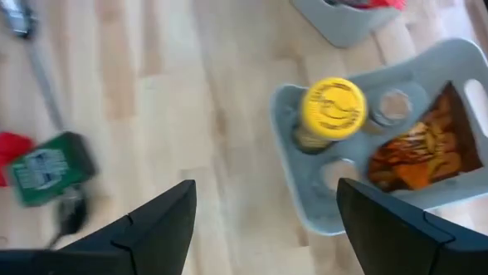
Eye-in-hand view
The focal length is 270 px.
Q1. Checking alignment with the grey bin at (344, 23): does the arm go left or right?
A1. That's right.

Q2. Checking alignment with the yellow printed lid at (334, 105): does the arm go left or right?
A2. That's right.

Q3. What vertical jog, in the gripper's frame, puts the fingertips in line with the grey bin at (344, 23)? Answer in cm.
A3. Shift 7.8 centimetres up.

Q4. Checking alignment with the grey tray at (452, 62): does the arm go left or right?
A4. That's right.

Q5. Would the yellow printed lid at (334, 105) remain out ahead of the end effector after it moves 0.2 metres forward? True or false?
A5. False

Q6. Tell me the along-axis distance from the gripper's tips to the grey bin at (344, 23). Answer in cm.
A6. About 21.4 centimetres, forward only.

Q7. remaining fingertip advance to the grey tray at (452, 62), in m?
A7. Approximately 0.194 metres.

